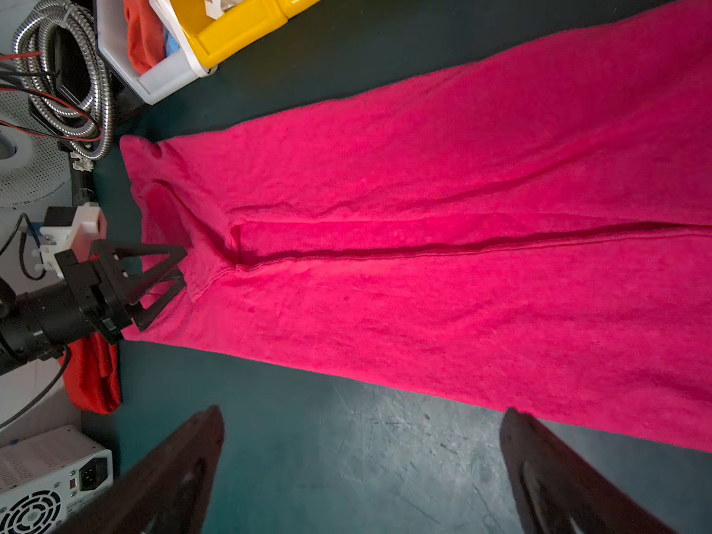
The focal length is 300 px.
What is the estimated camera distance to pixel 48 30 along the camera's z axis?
1.265 feet

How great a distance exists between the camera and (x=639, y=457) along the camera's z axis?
0.185 m

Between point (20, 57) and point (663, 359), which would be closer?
point (663, 359)

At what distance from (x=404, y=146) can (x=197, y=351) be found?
1.119ft

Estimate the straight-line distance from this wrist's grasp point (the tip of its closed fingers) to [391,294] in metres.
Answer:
0.167

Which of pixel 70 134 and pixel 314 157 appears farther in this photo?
pixel 70 134

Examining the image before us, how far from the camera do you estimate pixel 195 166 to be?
381mm

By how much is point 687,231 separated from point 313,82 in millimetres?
305

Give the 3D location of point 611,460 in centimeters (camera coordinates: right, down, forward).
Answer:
(15.8, 11.2, 19.0)

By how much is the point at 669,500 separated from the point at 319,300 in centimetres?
26.2

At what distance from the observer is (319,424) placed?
293 millimetres

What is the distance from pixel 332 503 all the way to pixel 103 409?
0.417m

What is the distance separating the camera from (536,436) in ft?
0.282

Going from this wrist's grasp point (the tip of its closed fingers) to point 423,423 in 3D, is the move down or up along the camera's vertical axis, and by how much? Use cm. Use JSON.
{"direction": "down", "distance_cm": 6.9}

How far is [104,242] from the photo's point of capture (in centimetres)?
28.4

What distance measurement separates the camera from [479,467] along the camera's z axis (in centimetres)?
22.6

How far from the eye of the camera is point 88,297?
27.1cm

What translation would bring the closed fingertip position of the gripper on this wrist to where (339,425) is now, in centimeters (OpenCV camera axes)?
(-1.4, 8.9, 18.7)

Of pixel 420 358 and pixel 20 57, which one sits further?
pixel 20 57

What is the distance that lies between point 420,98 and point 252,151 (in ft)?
0.637

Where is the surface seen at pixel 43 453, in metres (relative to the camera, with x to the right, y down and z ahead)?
(-0.505, 0.280, 0.474)

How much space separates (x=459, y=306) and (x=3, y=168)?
741 millimetres

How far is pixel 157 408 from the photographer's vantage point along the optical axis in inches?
16.77

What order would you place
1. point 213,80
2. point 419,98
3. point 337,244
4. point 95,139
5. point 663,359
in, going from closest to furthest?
point 663,359 → point 419,98 → point 337,244 → point 213,80 → point 95,139

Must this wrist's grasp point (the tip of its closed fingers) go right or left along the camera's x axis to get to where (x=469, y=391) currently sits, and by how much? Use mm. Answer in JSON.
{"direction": "right", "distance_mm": 87}

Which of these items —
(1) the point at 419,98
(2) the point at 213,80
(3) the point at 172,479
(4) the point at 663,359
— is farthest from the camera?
(2) the point at 213,80

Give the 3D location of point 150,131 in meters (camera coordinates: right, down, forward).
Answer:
(-0.312, -0.192, 0.442)
